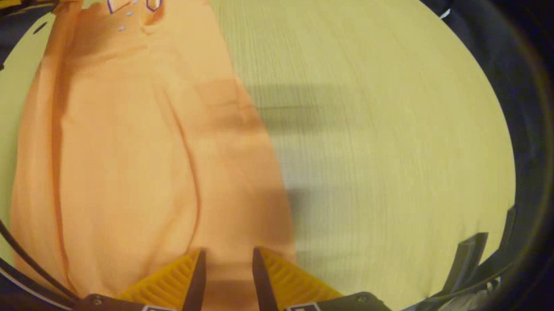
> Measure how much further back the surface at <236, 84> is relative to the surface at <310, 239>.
2.4 cm.
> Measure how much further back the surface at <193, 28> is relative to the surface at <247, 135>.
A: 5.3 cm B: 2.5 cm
B
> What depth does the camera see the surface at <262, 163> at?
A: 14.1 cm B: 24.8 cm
A
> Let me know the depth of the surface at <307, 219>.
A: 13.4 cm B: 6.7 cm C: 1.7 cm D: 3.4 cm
A
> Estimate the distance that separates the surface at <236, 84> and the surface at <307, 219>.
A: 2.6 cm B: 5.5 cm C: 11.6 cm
C
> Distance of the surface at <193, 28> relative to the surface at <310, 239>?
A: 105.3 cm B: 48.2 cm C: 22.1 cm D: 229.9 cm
C
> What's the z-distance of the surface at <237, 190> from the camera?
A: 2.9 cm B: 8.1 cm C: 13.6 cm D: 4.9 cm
C
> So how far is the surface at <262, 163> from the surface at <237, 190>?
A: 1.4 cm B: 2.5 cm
B
